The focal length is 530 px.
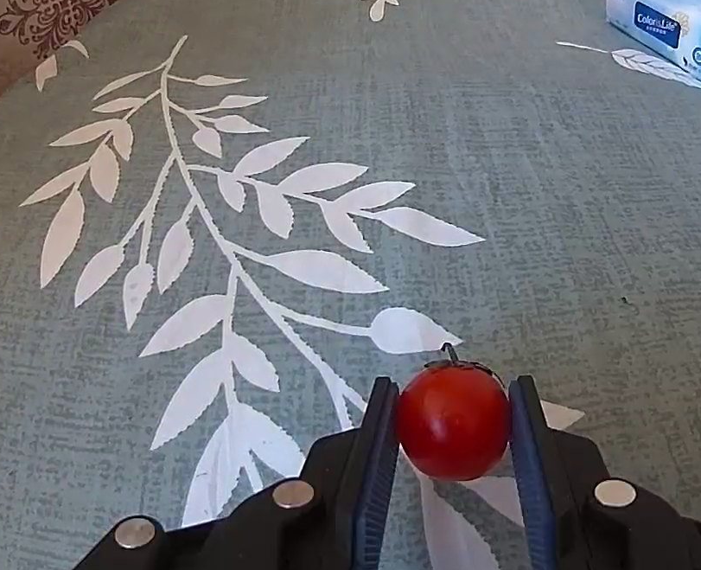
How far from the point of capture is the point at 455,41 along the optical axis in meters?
0.31

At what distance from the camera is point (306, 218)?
21.0 centimetres

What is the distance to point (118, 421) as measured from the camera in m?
0.15

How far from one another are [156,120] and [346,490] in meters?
0.24

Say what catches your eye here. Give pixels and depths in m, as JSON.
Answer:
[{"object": "small red tomato", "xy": [453, 424], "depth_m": 0.108}, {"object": "table", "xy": [460, 171], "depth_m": 0.225}, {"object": "tissue pack", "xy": [697, 28], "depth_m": 0.257}]

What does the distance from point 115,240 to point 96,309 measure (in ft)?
0.12

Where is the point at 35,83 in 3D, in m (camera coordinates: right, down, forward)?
(-0.229, -0.133, 0.309)

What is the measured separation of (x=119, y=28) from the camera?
364 millimetres

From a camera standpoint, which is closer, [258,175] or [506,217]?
[506,217]

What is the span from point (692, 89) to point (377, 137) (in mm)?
205

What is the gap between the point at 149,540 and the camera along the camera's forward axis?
2.72 inches

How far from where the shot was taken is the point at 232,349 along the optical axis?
17.1 centimetres

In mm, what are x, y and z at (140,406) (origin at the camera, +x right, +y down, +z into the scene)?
(-68, 38, 158)

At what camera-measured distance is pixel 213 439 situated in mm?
150

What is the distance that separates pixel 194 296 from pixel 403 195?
93mm

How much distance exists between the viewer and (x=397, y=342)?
169 mm

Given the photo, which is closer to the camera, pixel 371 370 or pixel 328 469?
pixel 328 469

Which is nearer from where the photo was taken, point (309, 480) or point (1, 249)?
point (309, 480)
